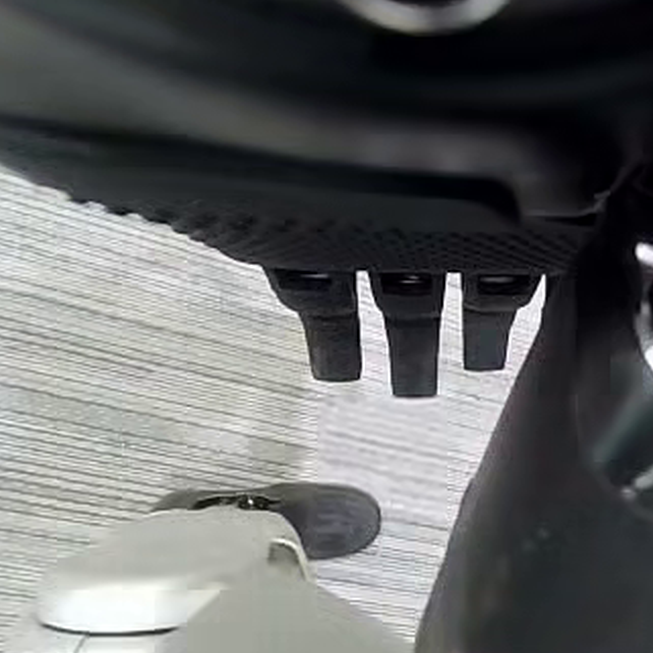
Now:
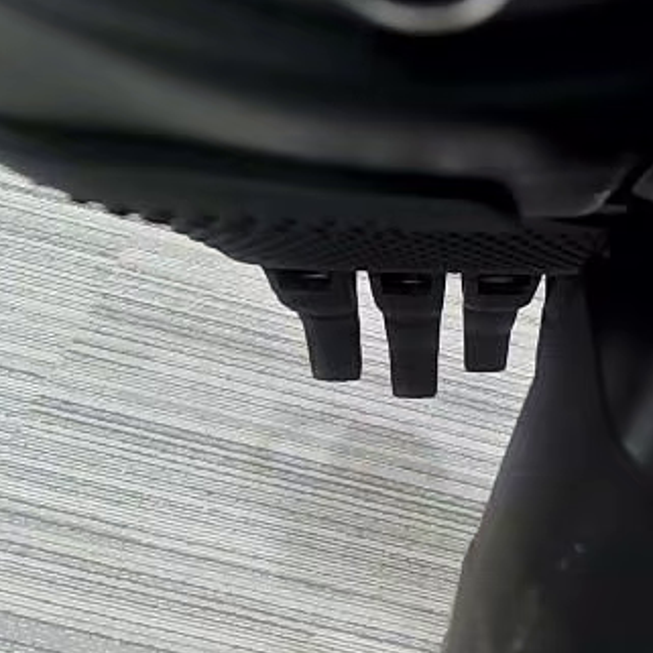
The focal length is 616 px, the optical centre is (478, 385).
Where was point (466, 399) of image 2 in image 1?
hidden
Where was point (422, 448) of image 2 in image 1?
hidden
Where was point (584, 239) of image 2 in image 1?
on the gripper
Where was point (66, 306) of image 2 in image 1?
out of view
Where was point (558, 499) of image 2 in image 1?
on the gripper
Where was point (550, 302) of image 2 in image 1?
on the gripper
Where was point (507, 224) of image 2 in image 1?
on the gripper
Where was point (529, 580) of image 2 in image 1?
on the gripper
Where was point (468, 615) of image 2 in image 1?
on the gripper
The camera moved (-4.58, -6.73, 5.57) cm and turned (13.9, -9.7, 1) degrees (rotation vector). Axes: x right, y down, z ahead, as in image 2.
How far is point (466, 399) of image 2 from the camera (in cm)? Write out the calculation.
In image 1: hidden, so can't triangulate
Estimated depth ≈ 66.3 cm
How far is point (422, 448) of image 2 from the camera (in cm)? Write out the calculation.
In image 1: hidden, so can't triangulate
Estimated depth ≈ 63.7 cm
